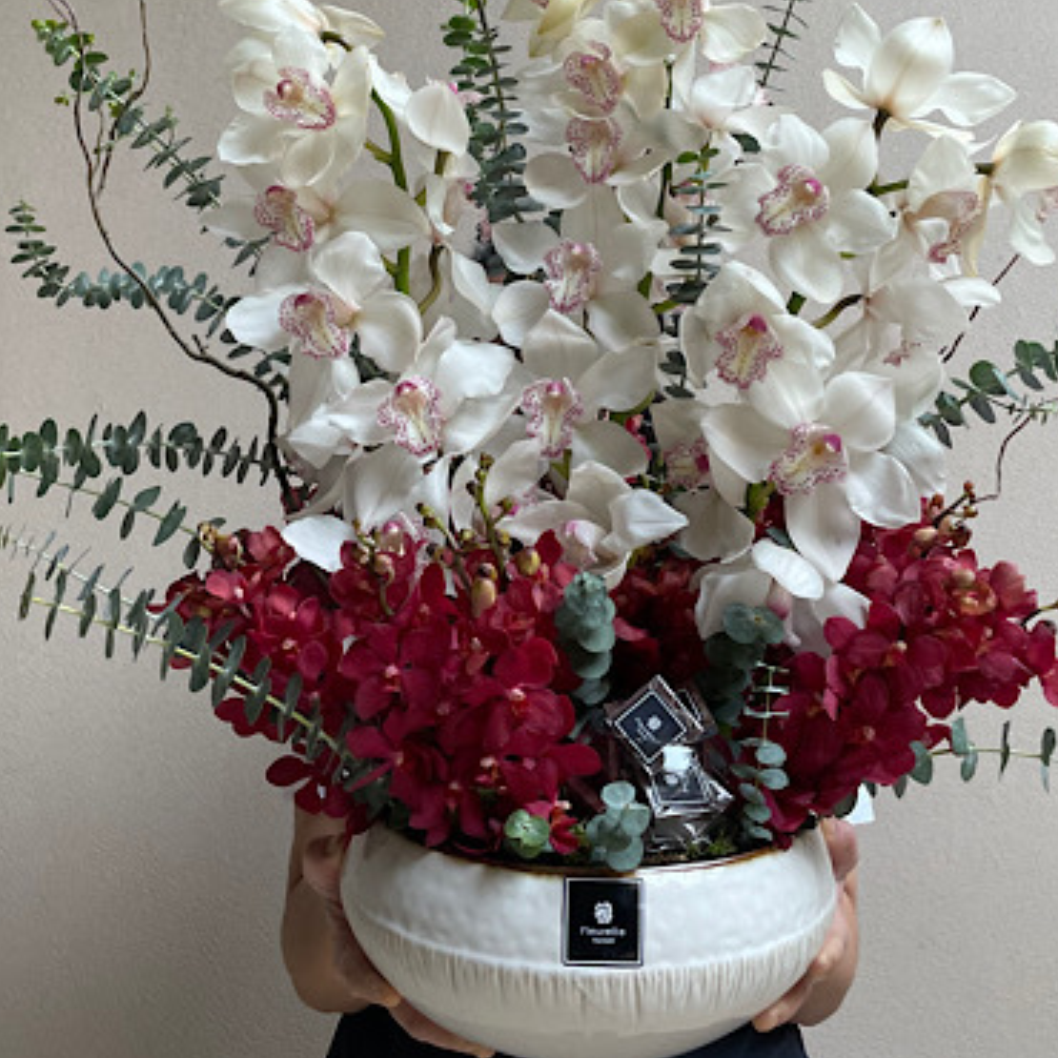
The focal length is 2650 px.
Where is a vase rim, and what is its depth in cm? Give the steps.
Pixel: (587, 870)
Edge pixels: (364, 830), (816, 830)
Apparent span = 816 - 364 = 452 px
True span: about 26.5 cm
Distance from the camera = focal length * true span / apparent span = 2650 * 26.5 / 452 = 155.4 cm
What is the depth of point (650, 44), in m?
1.565
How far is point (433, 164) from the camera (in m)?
1.592
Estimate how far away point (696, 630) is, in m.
1.629
